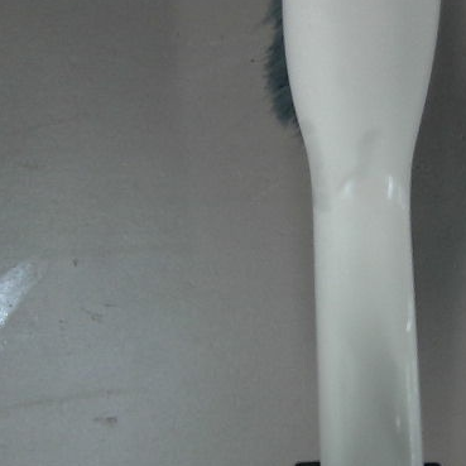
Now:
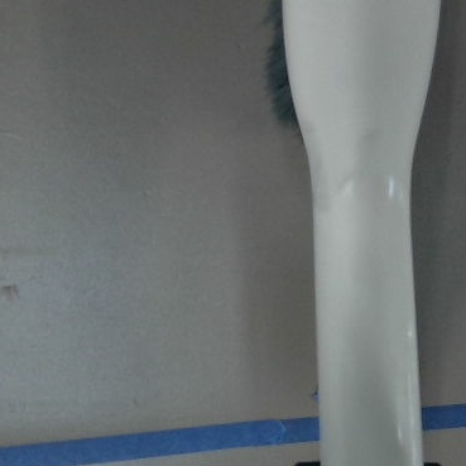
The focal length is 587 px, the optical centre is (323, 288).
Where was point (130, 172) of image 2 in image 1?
[199, 327]
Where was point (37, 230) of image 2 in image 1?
[129, 373]
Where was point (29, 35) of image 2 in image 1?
[126, 233]
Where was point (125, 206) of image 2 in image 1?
[195, 352]
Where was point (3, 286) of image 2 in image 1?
[102, 415]
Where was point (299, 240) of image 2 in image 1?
hidden
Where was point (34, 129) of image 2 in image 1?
[128, 299]
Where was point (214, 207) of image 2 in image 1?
[262, 350]
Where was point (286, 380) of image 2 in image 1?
out of view
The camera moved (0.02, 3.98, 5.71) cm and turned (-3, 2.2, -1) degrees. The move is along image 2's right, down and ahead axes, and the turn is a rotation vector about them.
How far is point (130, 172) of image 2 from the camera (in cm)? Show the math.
In image 1: (199, 327)
Lens distortion: small
With the camera's turn undone = (199, 327) rotated by (3, -2.2, 1) degrees = (175, 294)
Parallax in y = 294 - 172 = 122 px
Pixels from centre = 294 - 288 = 6 px
Depth = (focal length * move down - pixels from centre * move ahead) / parallax = (587 * 3.98 - 6 * 5.71) / 122 = (2336.26 - 34.26) / 122 = 2302 / 122 = 18.9 cm
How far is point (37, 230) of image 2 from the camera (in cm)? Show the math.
In image 1: (129, 373)
Lens distortion: small
With the camera's turn undone = (129, 373) rotated by (3, -2.2, 1) degrees = (104, 339)
Parallax in y = 339 - 230 = 109 px
Pixels from centre = 339 - 288 = 51 px
Depth = (focal length * move down - pixels from centre * move ahead) / parallax = (587 * 3.98 - 51 * 5.71) / 109 = (2336.26 - 291.21) / 109 = 2045.05 / 109 = 18.8 cm
